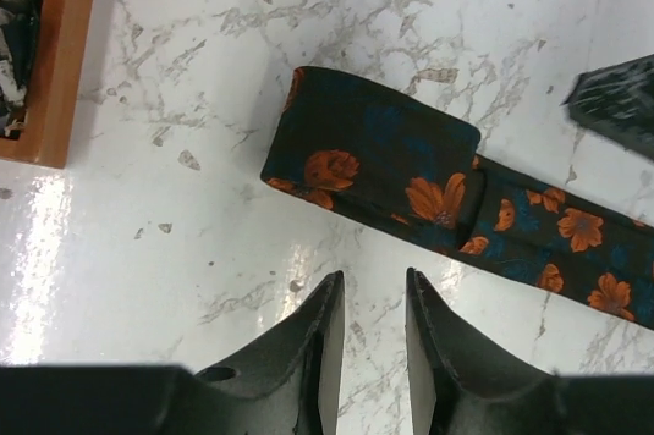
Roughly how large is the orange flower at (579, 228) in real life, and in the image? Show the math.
Real span ≈ 2.7 cm
Edges: (578, 251), (581, 211)
Span in the image = √((581 − 578)² + (251 − 211)²) = 40 px
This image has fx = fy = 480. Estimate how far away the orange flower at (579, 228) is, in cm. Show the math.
Distance = focal length × real span / span in the image = 480 × 2.7 / 40 = 32.4 cm
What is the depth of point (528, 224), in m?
0.300
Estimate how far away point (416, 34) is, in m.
0.273
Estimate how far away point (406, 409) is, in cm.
28.9
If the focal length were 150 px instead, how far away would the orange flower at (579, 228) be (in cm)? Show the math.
Distance = focal length × real span / span in the image = 150 × 2.7 / 40 = 10.1 cm
